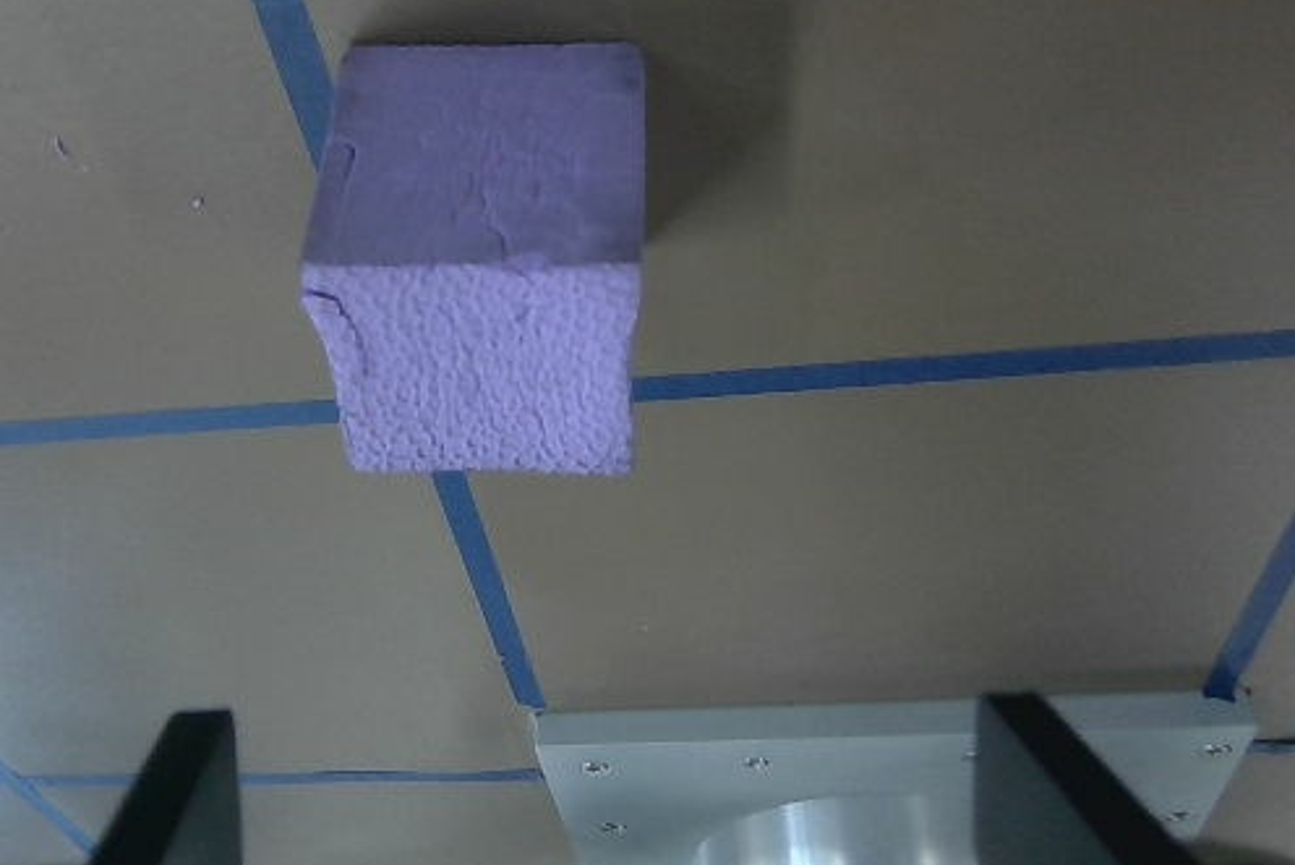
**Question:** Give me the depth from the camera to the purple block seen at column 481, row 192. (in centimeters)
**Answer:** Around 20.5 centimeters

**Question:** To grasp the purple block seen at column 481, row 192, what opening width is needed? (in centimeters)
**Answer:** Around 5.4 centimeters

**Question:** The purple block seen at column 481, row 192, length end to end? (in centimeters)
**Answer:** Around 8.0 centimeters

